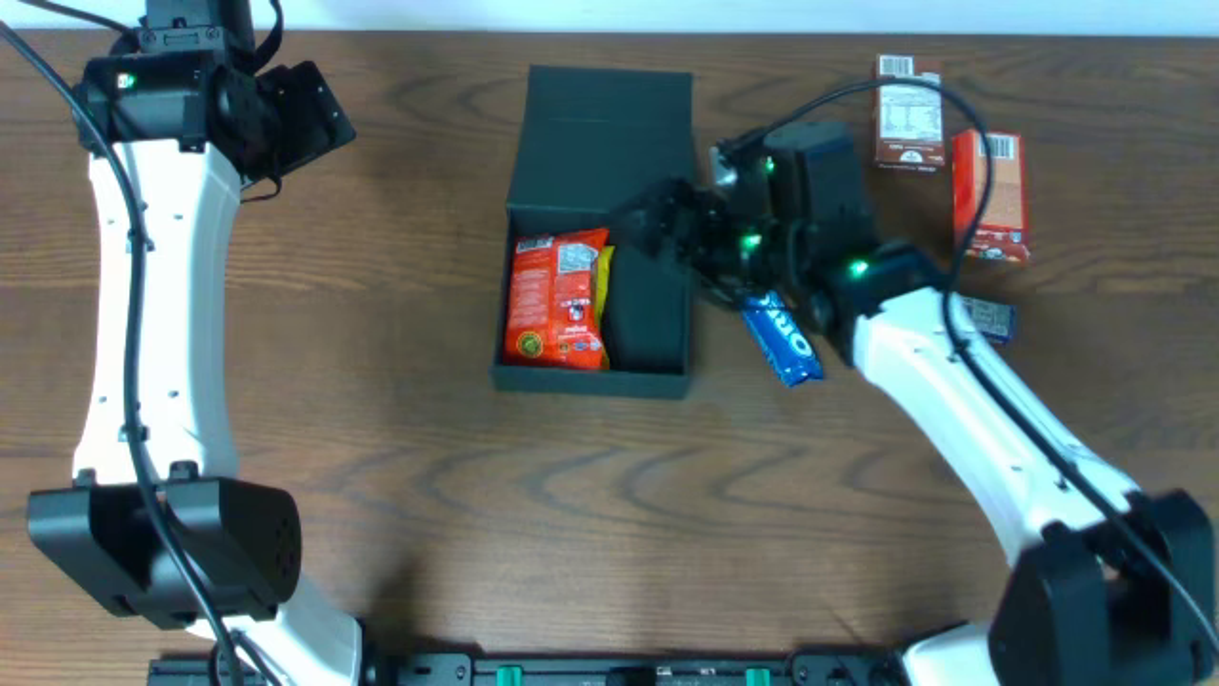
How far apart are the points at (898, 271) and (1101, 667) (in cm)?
25.5
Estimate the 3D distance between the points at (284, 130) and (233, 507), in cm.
32.1
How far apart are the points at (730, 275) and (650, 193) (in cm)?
9.2
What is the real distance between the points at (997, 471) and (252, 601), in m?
0.407
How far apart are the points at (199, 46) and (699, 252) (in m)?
0.369
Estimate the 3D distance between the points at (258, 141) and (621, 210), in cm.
28.7
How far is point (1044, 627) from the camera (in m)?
0.422
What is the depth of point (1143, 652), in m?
0.438
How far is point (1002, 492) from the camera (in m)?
0.460
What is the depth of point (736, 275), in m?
0.682
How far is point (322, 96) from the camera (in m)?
0.668
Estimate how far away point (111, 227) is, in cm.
44.5
